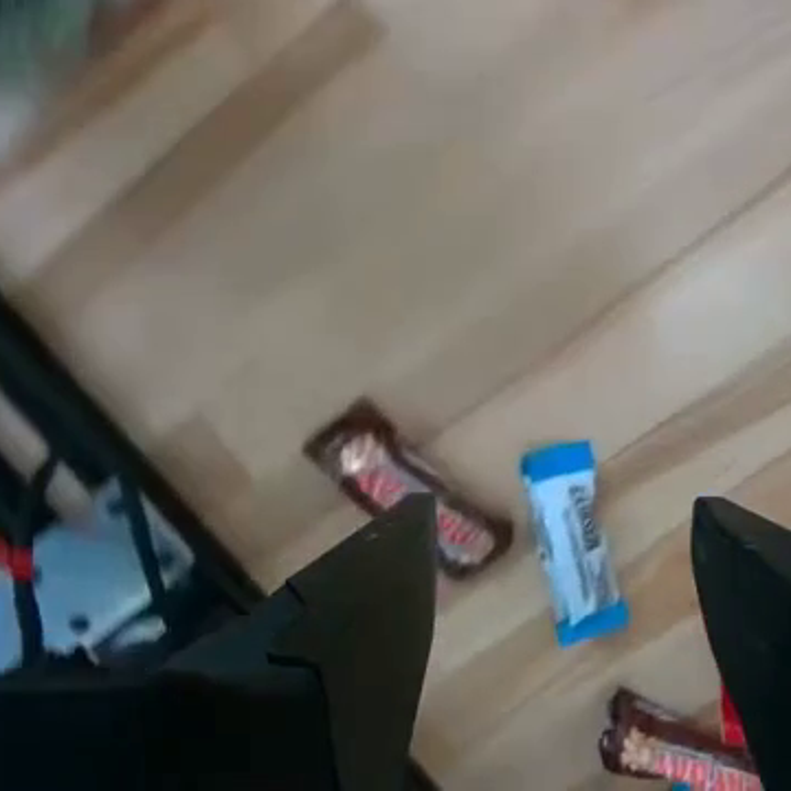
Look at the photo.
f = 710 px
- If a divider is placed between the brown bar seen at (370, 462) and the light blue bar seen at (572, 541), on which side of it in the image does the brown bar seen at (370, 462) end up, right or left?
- Left.
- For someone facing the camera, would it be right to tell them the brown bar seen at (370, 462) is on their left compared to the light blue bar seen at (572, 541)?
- No.
